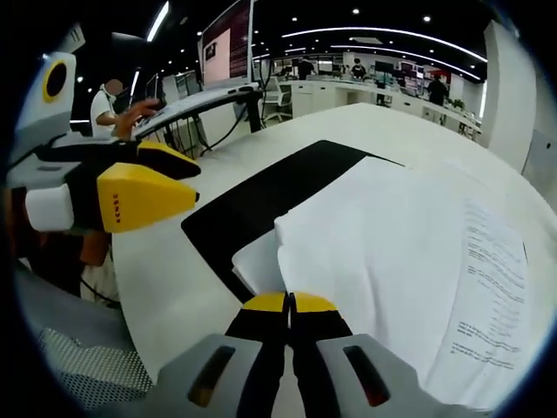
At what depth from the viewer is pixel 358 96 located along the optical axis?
8.152 ft

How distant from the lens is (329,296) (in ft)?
0.406

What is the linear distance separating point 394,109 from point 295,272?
2.289 m

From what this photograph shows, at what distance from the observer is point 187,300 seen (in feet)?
0.432

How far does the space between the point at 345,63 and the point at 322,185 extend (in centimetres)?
592.7

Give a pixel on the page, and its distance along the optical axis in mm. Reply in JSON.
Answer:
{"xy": [384, 253], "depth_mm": 145}

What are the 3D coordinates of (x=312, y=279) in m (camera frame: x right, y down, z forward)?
(0.021, 0.052, 0.137)

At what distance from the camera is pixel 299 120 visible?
505 millimetres

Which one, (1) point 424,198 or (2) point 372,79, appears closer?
(1) point 424,198

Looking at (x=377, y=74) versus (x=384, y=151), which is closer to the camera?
(x=384, y=151)

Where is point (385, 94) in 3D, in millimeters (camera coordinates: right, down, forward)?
(1180, -1411, 1606)

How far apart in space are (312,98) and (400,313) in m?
2.662

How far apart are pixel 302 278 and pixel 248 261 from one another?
0.157 feet

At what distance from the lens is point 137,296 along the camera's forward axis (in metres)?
0.130

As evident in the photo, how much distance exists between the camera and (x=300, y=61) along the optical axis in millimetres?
3524

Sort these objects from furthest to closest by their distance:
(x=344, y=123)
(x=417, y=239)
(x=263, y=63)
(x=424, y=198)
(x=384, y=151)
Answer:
1. (x=263, y=63)
2. (x=344, y=123)
3. (x=384, y=151)
4. (x=424, y=198)
5. (x=417, y=239)

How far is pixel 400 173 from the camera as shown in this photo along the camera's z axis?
244mm

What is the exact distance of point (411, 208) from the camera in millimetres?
183
